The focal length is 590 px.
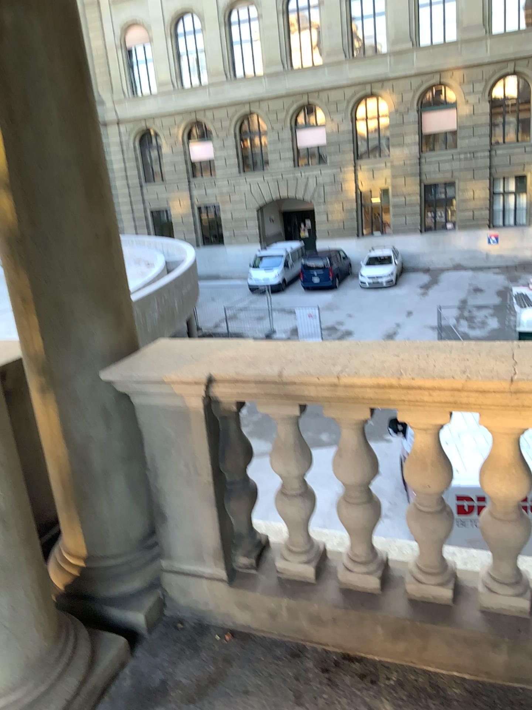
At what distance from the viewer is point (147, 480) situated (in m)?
2.19

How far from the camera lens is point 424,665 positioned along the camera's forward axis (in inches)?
74.0

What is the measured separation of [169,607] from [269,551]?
1.51 feet

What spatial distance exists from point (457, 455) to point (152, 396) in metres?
0.98

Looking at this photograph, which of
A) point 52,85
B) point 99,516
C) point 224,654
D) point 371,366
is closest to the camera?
point 371,366

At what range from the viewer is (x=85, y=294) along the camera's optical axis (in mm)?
2004

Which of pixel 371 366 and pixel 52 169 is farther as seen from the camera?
pixel 52 169

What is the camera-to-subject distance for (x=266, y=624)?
208 centimetres

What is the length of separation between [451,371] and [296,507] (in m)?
0.74

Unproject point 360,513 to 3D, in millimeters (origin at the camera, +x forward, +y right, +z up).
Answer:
(1906, 309, -537)

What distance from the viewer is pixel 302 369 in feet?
5.86

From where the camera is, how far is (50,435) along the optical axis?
2.20m

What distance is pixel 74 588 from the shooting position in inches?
87.1

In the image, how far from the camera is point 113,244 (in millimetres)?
2078

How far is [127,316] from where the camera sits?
7.06 feet

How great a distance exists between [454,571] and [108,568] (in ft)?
4.12

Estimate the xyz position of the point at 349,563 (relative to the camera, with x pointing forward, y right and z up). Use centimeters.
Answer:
(199, 29, -73)

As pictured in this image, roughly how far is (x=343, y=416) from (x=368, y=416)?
9cm

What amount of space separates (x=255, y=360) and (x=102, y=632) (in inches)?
44.0

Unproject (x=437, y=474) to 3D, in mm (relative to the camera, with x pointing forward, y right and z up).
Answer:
(1778, 523, -384)

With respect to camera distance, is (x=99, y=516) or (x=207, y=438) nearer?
(x=207, y=438)

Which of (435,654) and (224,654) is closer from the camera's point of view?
(435,654)

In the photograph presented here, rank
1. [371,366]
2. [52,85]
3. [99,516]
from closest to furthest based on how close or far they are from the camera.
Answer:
[371,366] → [52,85] → [99,516]
